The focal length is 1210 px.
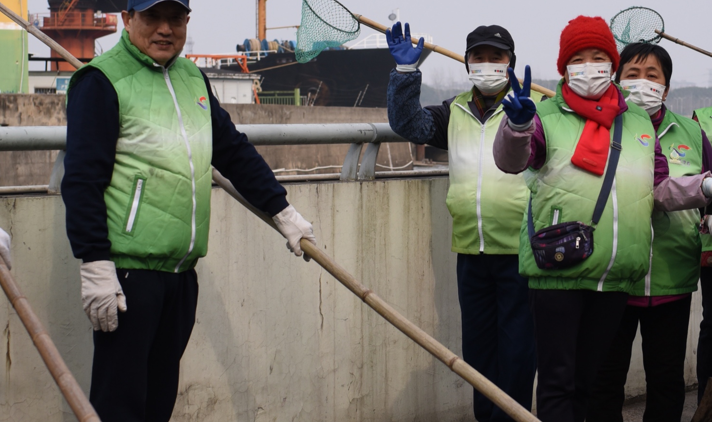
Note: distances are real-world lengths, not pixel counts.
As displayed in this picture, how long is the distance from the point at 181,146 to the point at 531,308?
170 centimetres

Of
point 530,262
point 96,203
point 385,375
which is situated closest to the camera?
point 96,203

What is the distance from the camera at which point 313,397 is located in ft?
16.8

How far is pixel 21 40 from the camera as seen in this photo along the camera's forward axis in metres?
34.1

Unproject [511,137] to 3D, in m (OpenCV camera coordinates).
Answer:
(0.54, -0.26, 4.23)

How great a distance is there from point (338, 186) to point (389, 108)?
402 millimetres

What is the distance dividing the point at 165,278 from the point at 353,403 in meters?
1.67

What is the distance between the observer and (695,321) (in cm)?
702

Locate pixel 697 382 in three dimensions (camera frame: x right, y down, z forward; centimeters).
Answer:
(190, 96, 680)

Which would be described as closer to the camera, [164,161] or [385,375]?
[164,161]

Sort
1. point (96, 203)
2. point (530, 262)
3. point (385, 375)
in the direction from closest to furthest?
point (96, 203)
point (530, 262)
point (385, 375)

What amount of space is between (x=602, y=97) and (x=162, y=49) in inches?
64.9

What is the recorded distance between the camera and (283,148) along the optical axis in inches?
1092

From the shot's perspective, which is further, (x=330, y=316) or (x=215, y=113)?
(x=330, y=316)

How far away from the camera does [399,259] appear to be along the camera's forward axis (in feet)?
18.1

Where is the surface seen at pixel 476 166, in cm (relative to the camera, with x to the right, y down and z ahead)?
(51, -19, 519)

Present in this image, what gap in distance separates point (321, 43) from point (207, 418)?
218 cm

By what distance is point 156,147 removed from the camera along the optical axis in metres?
3.80

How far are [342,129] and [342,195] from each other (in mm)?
288

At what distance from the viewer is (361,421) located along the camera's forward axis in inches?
210

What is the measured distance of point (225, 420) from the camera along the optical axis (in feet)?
15.7

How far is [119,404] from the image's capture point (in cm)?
384

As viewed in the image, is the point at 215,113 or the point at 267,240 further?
the point at 267,240
